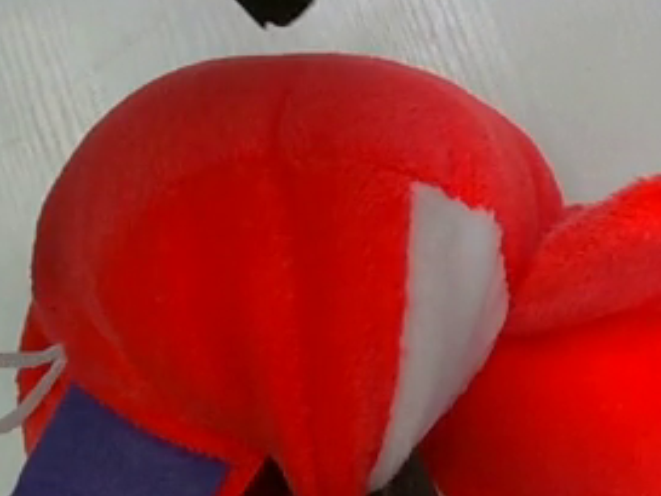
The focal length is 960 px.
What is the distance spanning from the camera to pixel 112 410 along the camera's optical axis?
150 millimetres

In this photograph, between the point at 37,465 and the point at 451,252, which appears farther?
the point at 37,465

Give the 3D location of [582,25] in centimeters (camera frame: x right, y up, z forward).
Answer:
(9.3, 8.2, 35.5)

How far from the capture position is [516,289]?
133 millimetres

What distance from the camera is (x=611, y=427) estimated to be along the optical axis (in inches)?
5.42

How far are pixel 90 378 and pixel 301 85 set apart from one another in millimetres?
57

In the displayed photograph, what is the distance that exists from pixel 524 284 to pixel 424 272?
2.2cm

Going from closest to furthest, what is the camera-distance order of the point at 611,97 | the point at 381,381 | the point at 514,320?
the point at 381,381
the point at 514,320
the point at 611,97

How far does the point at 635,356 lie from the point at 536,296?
1.9cm

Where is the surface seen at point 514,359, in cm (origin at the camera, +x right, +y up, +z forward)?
(2.7, -1.6, 13.9)

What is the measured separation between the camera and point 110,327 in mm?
135

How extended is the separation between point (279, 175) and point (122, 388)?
4.5cm

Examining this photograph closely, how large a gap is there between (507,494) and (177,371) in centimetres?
5.4

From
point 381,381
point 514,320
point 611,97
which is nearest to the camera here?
point 381,381

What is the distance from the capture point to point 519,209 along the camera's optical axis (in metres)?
0.13

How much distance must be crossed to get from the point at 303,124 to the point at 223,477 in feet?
0.19

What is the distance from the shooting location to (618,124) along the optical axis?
35.4cm

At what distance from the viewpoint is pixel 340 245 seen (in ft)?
0.38

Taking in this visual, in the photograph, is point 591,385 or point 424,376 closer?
point 424,376

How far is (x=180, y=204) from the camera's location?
12.6 centimetres

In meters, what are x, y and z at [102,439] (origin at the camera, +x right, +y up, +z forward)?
(-0.036, -0.030, 0.152)

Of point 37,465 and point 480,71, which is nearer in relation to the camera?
point 37,465

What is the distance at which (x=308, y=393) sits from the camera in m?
0.11
